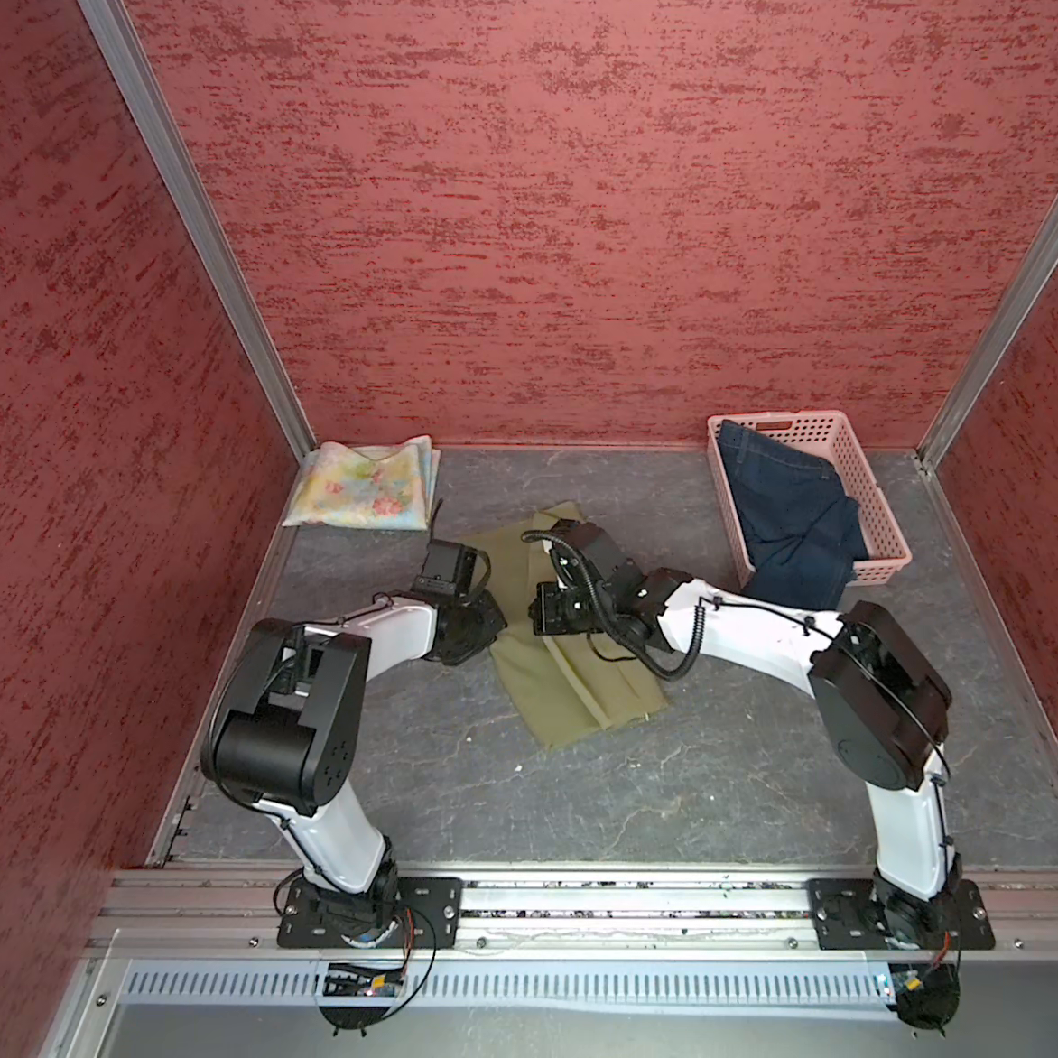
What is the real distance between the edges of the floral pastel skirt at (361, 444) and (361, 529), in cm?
19.4
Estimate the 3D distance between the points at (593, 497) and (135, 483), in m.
0.68
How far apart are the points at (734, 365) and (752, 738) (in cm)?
60.9
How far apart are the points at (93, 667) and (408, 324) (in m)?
0.64
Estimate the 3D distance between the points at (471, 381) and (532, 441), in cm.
18.3
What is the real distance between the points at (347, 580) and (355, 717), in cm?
58.0
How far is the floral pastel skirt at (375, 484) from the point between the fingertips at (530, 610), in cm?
42.5
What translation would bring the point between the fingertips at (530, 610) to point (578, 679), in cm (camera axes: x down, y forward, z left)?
8.3, -4.6, -6.7
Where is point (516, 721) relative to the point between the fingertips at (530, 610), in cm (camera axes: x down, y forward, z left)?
15.3, -0.3, 1.8
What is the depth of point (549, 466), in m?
1.22
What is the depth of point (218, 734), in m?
0.48
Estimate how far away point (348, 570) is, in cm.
106.7
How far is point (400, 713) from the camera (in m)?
0.91
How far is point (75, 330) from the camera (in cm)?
71.3
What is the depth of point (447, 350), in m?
1.10
